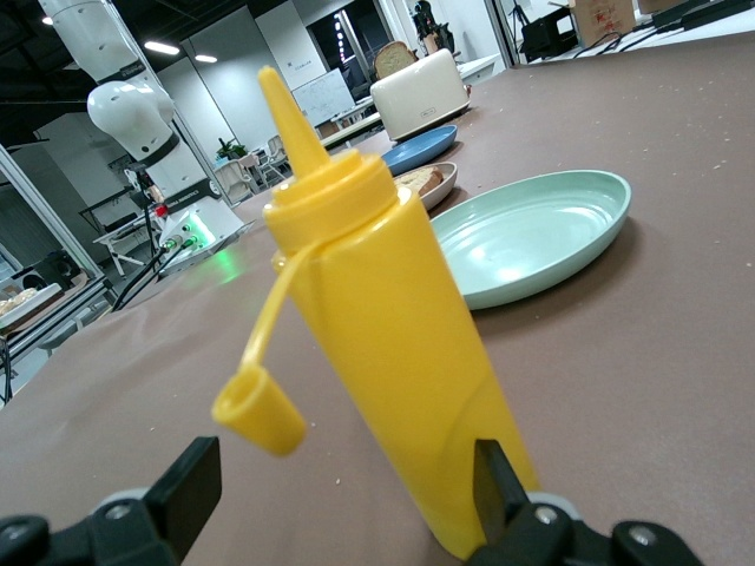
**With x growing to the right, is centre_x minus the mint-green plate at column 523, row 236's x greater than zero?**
no

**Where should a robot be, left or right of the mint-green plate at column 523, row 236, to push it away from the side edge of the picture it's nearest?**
right

